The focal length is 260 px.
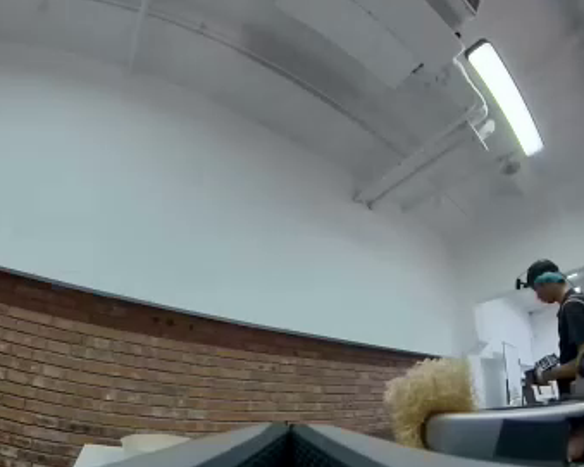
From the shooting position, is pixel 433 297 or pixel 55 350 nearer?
pixel 55 350

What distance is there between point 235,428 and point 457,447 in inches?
58.60

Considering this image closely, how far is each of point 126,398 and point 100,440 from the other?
243 mm

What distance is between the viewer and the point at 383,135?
246.4 cm

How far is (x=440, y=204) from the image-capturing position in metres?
3.099

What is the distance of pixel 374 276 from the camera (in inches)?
87.36

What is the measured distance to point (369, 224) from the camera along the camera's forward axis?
8.273ft

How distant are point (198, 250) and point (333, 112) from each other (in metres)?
1.698

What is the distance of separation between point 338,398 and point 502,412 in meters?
1.876

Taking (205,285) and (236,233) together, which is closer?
(205,285)

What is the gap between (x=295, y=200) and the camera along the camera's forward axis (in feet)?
6.796

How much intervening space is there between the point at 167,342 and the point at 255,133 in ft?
5.723

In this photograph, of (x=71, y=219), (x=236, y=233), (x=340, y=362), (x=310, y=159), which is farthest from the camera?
(x=310, y=159)

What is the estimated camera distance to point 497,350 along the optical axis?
9.895ft

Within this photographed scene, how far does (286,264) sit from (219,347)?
691 millimetres

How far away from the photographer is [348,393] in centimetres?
167.1

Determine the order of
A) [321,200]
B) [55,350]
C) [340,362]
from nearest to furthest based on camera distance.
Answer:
[55,350] → [340,362] → [321,200]

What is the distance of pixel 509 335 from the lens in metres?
3.396

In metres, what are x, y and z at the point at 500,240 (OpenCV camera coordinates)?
(2.729, -0.035, 2.952)

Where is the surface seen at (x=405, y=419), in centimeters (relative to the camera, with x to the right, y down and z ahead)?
(6.8, 10.4, 11.8)

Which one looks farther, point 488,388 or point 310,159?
point 488,388

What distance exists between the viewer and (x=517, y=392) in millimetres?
2959

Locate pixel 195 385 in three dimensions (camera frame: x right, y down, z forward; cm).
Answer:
(-52.3, 79.0, 117.6)
